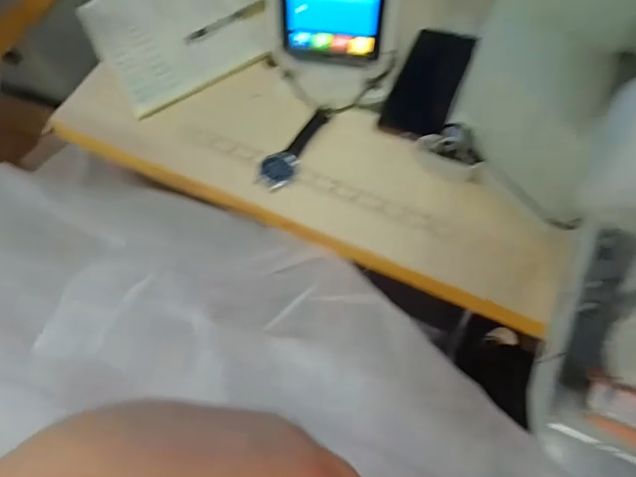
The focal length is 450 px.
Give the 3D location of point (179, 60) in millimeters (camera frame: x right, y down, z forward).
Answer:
(-174, -222, 558)

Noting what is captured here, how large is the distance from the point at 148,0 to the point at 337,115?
32.0 cm

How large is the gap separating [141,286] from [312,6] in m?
0.336

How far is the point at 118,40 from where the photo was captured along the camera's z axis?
22.61 inches

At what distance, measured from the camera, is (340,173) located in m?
0.478

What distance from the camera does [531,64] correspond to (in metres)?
0.392

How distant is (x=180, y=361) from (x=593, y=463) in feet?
1.142

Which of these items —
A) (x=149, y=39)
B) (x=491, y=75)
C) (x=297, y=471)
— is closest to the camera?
(x=297, y=471)

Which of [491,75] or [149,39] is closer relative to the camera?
[491,75]

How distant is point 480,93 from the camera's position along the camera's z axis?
42.0 centimetres

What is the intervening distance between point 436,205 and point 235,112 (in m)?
0.254

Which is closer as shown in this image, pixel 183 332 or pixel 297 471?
pixel 297 471

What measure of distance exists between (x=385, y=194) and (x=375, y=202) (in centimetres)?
1.3

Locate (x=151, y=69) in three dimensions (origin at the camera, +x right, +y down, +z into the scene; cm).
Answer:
(-20.5, -20.8, 55.0)

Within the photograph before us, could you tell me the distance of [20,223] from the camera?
0.651m

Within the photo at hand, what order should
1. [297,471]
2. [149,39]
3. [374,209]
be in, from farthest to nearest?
[149,39] → [374,209] → [297,471]

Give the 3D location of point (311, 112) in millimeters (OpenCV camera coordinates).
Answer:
(-7, -144, 508)

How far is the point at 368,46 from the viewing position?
0.472 m

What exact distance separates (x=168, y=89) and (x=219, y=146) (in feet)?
0.358

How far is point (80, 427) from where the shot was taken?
19.0cm

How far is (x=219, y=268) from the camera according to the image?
475mm

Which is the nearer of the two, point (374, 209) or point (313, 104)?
point (374, 209)

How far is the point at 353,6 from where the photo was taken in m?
0.449
